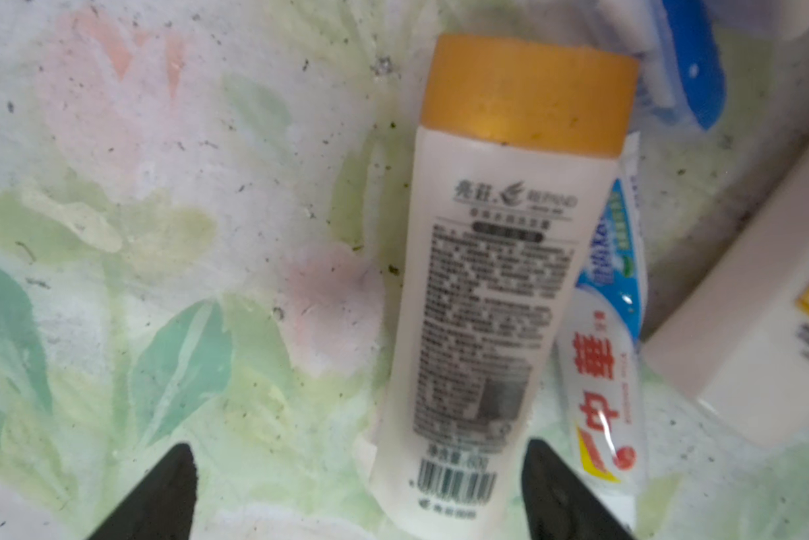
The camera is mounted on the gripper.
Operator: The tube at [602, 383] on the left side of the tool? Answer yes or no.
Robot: No
